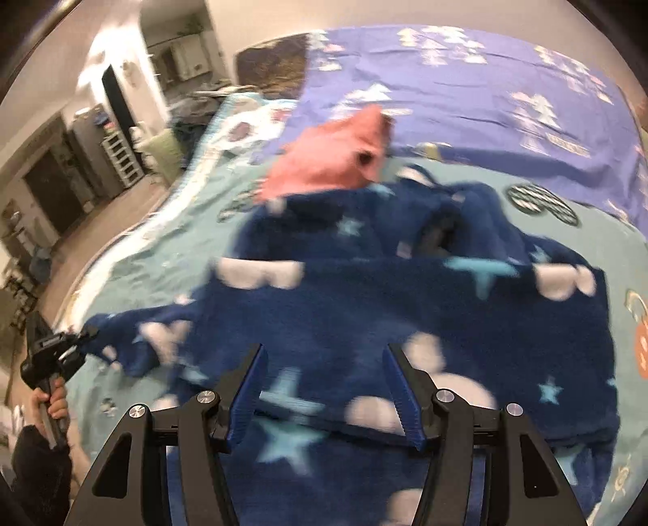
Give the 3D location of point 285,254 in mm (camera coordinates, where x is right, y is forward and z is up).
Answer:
(-36, 233, 27)

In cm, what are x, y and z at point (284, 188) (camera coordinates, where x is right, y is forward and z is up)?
(-5.2, 31.4, 12.5)

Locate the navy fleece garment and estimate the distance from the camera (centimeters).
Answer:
(405, 316), 16.5 centimeters

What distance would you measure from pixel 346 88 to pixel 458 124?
0.48 m

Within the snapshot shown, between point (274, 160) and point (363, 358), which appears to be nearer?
point (363, 358)

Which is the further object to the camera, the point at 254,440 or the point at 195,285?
the point at 195,285

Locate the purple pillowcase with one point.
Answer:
[486,93]

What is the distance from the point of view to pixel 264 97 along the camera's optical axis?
34.96 inches

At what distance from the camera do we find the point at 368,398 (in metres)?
0.14

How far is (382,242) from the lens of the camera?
214 millimetres

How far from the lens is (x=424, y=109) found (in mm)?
549

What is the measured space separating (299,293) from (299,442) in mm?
108

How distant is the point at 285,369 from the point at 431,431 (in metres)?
0.11

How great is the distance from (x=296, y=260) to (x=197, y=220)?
1.617 ft

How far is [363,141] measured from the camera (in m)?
0.29

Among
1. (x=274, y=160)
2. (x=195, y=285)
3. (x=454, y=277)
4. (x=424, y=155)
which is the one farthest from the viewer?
(x=274, y=160)

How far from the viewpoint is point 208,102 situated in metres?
0.77

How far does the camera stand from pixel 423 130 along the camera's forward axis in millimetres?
519

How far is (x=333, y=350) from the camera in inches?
6.28
